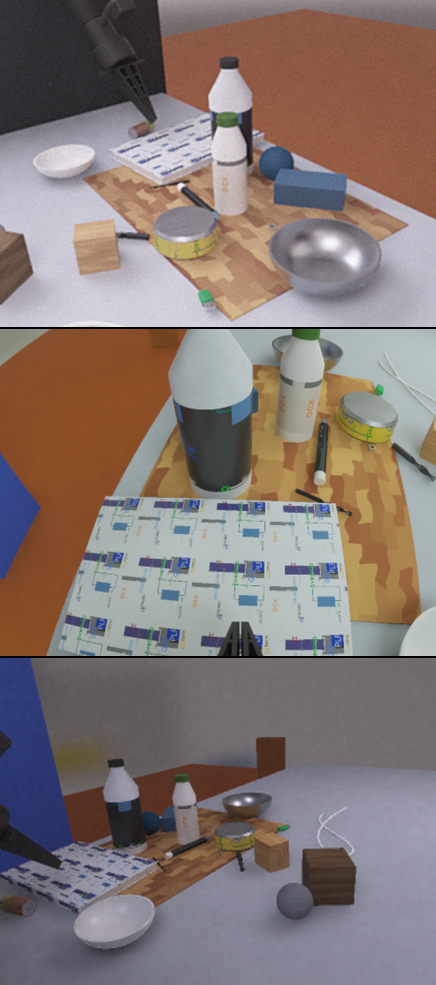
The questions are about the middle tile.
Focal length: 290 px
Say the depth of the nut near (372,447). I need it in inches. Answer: ~13.4 inches
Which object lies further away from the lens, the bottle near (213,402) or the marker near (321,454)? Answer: The marker
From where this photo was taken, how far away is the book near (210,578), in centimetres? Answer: ~23.4 centimetres
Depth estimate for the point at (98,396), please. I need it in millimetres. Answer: ~2207 millimetres
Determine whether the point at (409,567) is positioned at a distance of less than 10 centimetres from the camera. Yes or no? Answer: No
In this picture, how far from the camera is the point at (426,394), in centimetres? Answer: ~42.7 centimetres
